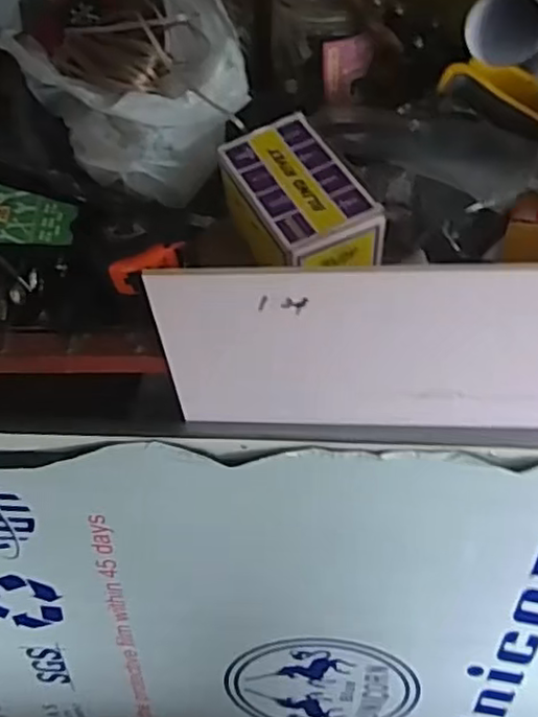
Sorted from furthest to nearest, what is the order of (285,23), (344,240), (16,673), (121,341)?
1. (16,673)
2. (285,23)
3. (121,341)
4. (344,240)

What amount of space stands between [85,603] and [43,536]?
145mm

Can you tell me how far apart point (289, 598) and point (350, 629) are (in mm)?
119

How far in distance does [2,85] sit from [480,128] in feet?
1.42

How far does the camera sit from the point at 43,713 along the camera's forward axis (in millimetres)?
964

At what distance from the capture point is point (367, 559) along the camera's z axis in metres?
1.22

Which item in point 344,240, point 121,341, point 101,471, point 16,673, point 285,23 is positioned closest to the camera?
point 344,240

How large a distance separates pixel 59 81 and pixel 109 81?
0.05 meters

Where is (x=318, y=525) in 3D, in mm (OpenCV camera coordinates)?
(87, 304, 1235)

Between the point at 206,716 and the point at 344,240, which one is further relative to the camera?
the point at 206,716

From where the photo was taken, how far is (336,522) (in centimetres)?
123.1

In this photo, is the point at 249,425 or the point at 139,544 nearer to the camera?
the point at 249,425

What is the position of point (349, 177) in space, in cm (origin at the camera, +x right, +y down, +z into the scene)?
(5.9, -13.4, 51.3)

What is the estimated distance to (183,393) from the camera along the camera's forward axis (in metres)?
0.59

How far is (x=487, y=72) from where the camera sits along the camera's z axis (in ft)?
1.90

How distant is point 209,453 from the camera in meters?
0.60

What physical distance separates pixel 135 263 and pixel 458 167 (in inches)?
10.41

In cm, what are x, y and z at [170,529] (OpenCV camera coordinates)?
(-17.5, 30.3, 118.5)

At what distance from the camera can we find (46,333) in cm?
56.1

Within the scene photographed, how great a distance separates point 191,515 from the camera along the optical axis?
1199mm

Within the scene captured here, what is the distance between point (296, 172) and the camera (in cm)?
52.3

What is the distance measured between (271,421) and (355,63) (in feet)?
1.11

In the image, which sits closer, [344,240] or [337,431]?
[344,240]
